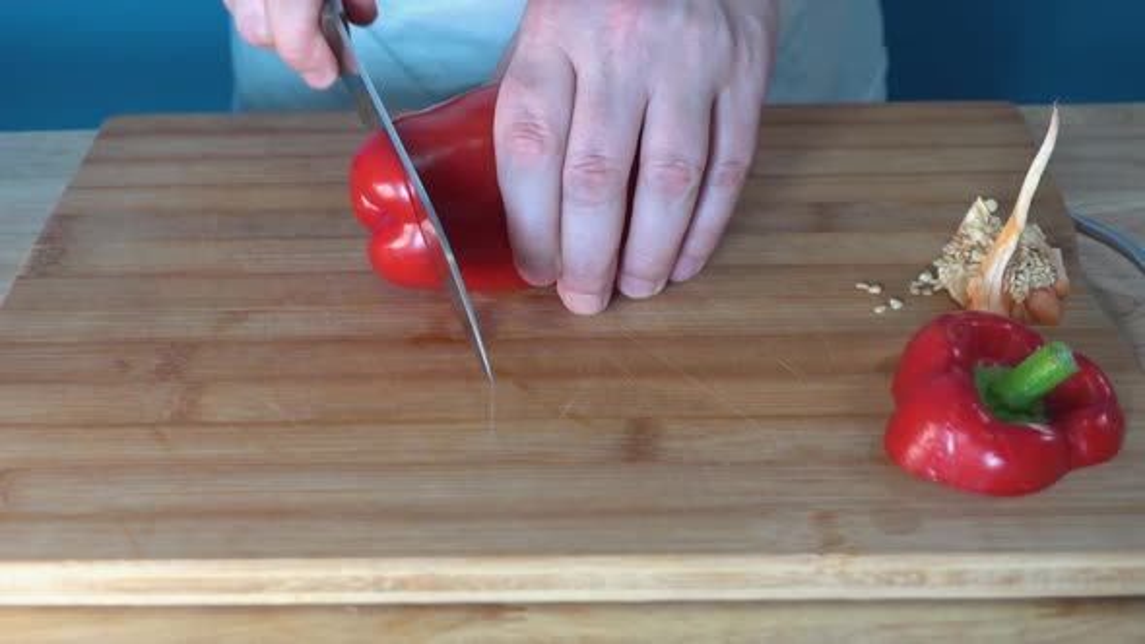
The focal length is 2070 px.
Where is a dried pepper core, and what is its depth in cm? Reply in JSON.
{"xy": [1006, 257], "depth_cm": 75.7}
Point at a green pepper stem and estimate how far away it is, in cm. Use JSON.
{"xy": [1035, 377], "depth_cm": 68.6}
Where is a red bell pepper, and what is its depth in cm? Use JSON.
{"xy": [998, 408], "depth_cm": 70.5}
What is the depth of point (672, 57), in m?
0.736
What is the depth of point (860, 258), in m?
0.799
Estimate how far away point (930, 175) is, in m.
0.846
